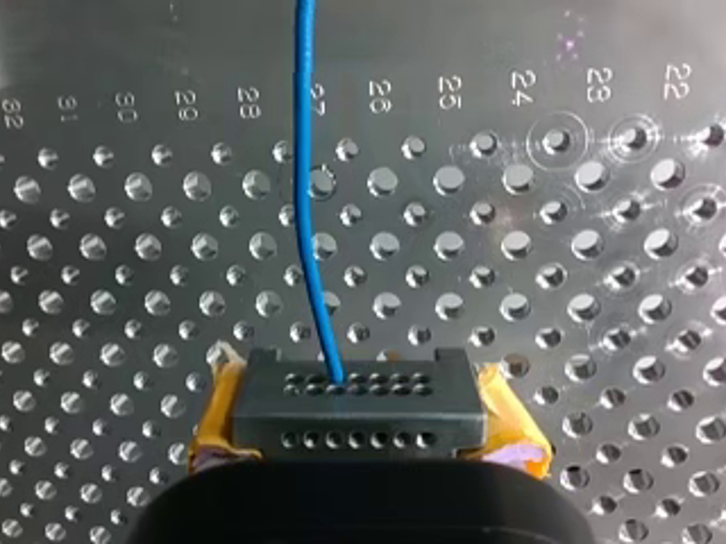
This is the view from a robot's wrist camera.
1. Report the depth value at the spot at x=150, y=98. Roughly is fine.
~21 centimetres.
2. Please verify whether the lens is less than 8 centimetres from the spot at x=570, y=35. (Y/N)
N.
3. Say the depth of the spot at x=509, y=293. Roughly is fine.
~21 centimetres.
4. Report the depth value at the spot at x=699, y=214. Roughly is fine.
~20 centimetres.
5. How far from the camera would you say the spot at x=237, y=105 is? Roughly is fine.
~21 centimetres.
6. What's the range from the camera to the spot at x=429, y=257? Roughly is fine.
~21 centimetres.
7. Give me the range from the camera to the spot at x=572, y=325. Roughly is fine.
~21 centimetres.
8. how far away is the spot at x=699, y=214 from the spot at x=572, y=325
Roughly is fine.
~5 centimetres.
